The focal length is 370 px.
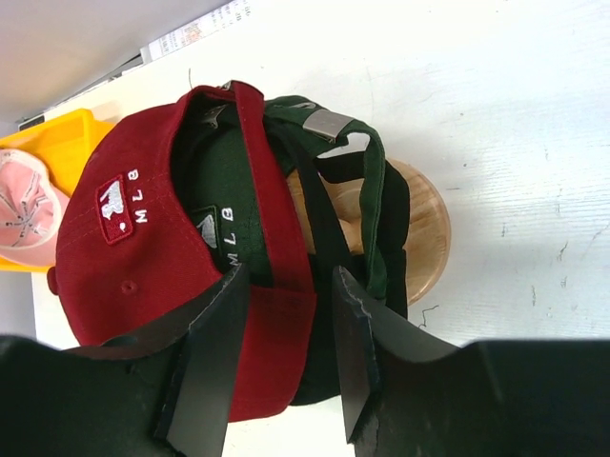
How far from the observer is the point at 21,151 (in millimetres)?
714

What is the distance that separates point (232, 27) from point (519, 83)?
339 mm

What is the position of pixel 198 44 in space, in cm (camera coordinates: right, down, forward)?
(-14.3, -25.4, 49.5)

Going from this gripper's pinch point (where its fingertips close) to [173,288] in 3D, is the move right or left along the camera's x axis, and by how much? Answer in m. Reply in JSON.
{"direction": "left", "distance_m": 0.053}

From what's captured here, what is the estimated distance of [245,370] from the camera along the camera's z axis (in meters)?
0.16

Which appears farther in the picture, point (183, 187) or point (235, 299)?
point (183, 187)

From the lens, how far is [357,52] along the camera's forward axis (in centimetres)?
37.6

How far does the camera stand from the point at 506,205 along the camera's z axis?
0.31 metres

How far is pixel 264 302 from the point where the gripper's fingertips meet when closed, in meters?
0.02

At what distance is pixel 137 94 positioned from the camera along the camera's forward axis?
22.37 inches

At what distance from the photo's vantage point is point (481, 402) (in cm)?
3.2

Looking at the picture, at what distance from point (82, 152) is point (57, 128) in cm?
5.7

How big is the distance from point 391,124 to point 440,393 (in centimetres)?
35.2

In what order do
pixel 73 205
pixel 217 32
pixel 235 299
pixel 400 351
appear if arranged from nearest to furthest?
pixel 400 351
pixel 235 299
pixel 73 205
pixel 217 32

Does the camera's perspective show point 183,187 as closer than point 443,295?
Yes

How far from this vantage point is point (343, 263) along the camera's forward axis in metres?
0.17

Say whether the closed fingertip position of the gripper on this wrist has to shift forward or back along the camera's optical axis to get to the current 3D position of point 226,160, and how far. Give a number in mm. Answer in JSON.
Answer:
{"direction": "forward", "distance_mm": 23}

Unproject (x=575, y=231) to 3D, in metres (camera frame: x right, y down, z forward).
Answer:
(0.211, -0.002, 0.289)

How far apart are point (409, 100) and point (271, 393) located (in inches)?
11.54

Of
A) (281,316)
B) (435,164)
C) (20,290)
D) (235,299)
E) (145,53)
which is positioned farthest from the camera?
(20,290)

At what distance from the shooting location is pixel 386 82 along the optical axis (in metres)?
0.36

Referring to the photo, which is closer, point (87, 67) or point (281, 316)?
point (281, 316)

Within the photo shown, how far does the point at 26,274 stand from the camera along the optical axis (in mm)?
821

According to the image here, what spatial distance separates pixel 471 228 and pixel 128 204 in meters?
0.28

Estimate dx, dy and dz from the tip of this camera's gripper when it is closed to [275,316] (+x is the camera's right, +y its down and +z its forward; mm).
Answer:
(-6, 18, 9)

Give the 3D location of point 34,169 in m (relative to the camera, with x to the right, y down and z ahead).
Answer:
(-0.525, -0.125, 0.716)

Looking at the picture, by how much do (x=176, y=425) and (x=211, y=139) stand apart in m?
0.14
